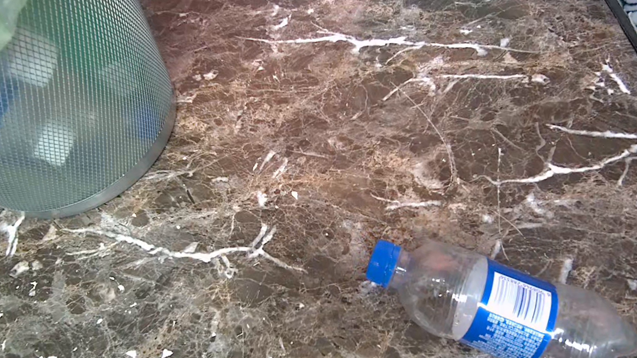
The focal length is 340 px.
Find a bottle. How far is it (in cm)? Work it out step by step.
Position in the image: (553, 329)
Edge pixels: (482, 350), (517, 271)
Apparent span = √((517 − 482)² + (350 − 271)²) = 86 px
Actual span ≈ 5.2 cm
Distance = focal length × actual span / apparent span = 340 × 5.2 / 86 = 20.6 cm
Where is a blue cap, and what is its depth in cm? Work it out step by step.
Position in the image: (383, 259)
Edge pixels: (376, 283), (390, 242)
Apparent span = √((390 − 376)² + (283 − 242)²) = 43 px
Actual span ≈ 2.9 cm
Distance = focal length × actual span / apparent span = 340 × 2.9 / 43 = 22.9 cm
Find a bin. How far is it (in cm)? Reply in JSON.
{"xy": [40, 124], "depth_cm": 24.3}
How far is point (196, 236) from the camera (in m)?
0.307
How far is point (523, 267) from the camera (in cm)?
27.5
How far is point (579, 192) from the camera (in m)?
0.297
